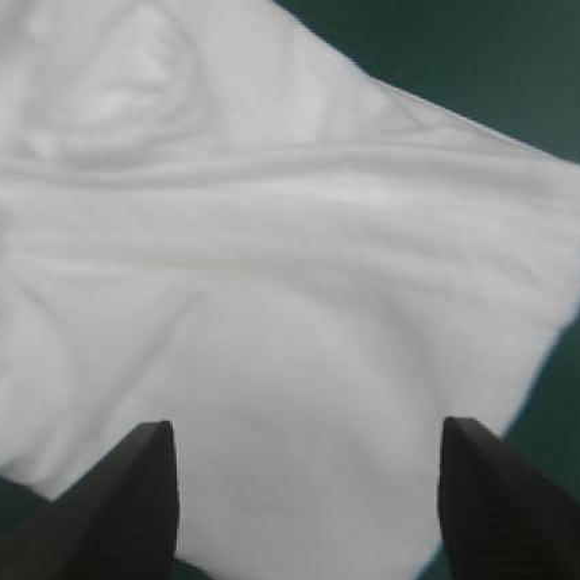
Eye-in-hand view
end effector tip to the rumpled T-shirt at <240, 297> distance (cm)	11
